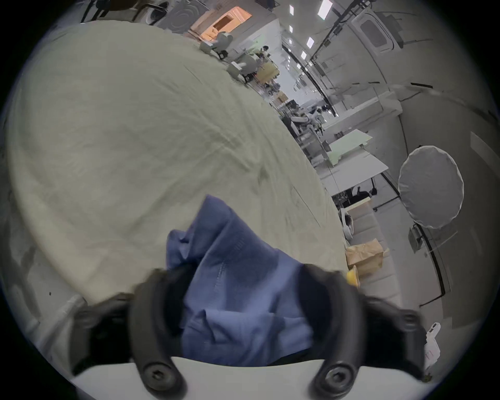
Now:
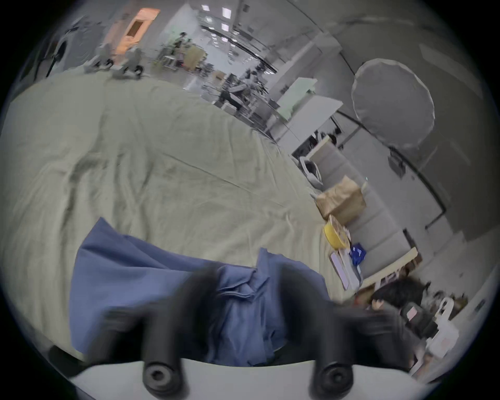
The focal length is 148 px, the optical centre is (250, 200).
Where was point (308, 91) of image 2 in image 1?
[361, 145]
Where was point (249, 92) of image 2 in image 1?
[306, 125]
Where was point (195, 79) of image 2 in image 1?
[262, 94]
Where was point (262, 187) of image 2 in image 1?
[327, 229]
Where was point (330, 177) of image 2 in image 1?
[360, 233]
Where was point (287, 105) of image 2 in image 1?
[337, 151]
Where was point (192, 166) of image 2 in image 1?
[303, 200]
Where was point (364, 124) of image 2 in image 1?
[401, 196]
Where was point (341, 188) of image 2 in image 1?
[368, 247]
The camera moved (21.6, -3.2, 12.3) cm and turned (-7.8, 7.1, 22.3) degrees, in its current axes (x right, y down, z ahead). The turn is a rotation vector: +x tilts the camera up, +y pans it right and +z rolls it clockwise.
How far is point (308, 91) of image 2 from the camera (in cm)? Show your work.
In image 1: (361, 145)
Lens distortion: too large to triangulate
Depth by eye ≈ 322.4 cm
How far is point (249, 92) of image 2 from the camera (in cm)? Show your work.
In image 1: (306, 125)
Lens distortion: too large to triangulate
Depth by eye ≈ 344.0 cm
